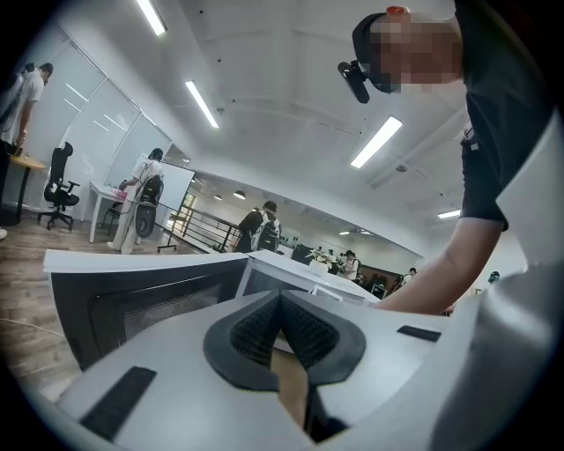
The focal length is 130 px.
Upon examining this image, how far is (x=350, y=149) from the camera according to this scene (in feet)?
9.000

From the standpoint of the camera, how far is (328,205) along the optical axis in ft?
11.000

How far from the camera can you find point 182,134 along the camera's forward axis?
2.735 m

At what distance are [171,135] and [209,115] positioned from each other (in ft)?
4.473

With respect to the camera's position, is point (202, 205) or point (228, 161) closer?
point (228, 161)

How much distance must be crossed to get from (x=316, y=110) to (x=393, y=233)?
150.62 inches

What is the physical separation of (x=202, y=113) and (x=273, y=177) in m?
2.702

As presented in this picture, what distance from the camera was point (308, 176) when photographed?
3.434 m

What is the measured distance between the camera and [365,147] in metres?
1.698

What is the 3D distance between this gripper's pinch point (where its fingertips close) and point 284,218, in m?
5.559

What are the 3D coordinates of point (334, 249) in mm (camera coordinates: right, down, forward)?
(2367, 1039, 5439)

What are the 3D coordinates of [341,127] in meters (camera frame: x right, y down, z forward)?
(1.326, -2.103, 2.317)

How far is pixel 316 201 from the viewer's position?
11.064ft

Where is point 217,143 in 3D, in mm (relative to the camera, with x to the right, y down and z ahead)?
(-1973, -2634, 3636)

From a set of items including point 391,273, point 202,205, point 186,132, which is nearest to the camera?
point 186,132

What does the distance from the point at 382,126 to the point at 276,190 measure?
2648mm

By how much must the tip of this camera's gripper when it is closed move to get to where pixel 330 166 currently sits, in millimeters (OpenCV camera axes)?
(1440, -1704, 3322)

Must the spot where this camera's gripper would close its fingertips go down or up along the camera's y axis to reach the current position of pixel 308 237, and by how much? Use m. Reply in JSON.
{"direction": "down", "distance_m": 0.448}

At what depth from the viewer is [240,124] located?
124.65 inches

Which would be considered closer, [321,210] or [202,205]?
[321,210]

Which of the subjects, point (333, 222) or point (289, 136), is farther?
point (333, 222)

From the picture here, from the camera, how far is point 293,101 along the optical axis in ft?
7.096

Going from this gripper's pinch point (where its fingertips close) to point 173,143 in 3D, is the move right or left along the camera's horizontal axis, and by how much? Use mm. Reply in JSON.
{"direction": "left", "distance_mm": 2754}

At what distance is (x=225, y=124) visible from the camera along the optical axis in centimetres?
330.7

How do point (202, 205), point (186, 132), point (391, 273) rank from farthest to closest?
point (202, 205), point (391, 273), point (186, 132)

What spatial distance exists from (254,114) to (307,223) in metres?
4.326

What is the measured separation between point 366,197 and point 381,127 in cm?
242.1
